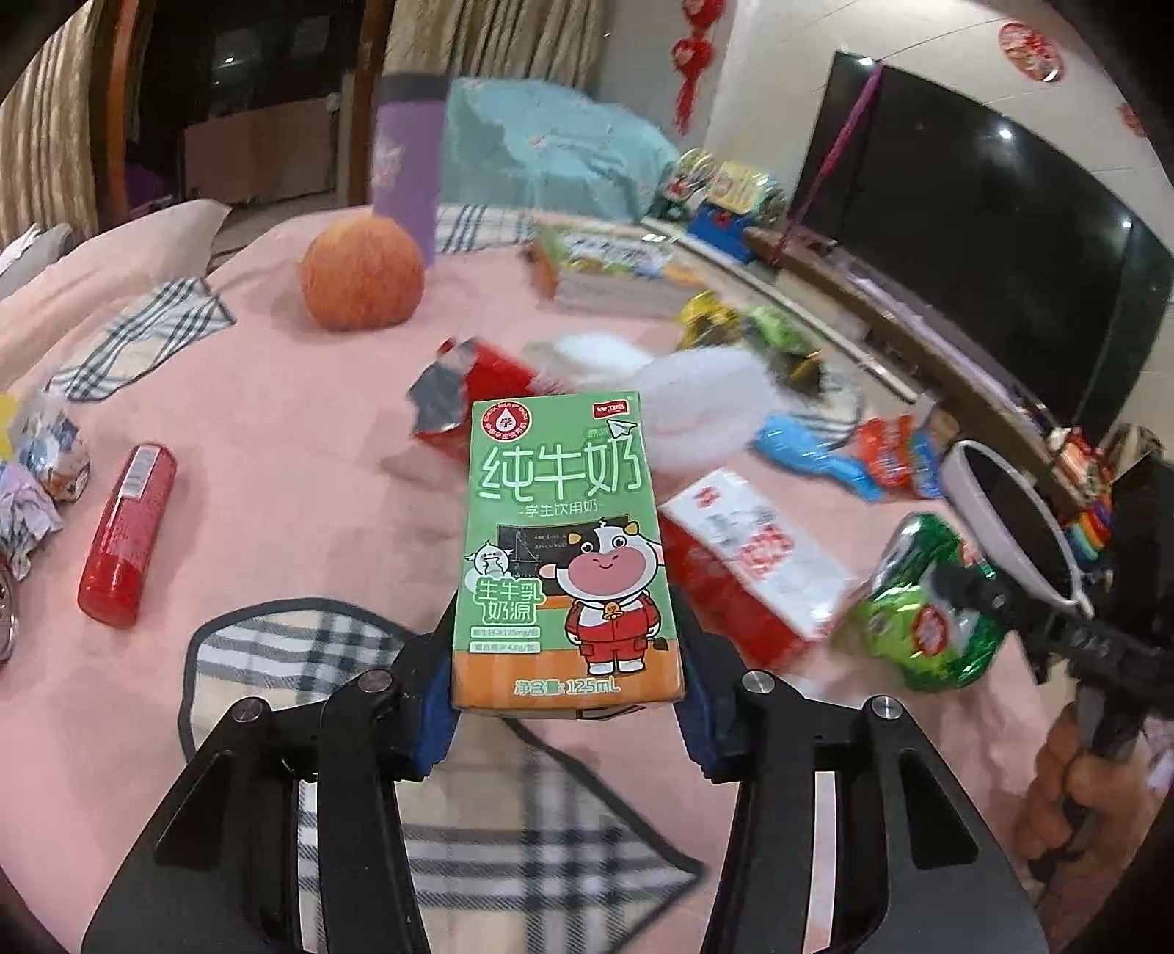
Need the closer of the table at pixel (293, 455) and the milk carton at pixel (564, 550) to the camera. the milk carton
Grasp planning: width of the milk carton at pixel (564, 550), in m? 0.047 m
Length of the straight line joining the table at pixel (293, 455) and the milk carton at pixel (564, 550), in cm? 16.8 cm
